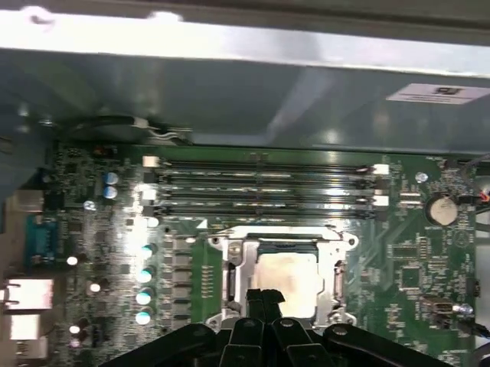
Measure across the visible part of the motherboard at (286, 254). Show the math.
Real span: about 30.3 cm
Endpoints: (26, 254), (474, 255)
Apparent span = sqrt((474 - 26)^2 + (255 - 254)^2) = 448 px
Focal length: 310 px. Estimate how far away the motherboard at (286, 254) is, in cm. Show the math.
Depth = focal length * real span / apparent span = 310 * 30.3 / 448 = 21.0 cm
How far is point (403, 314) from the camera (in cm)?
21.3
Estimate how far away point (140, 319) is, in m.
0.189
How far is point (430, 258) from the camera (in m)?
0.216
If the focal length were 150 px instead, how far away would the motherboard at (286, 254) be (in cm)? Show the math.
Depth = focal length * real span / apparent span = 150 * 30.3 / 448 = 10.1 cm
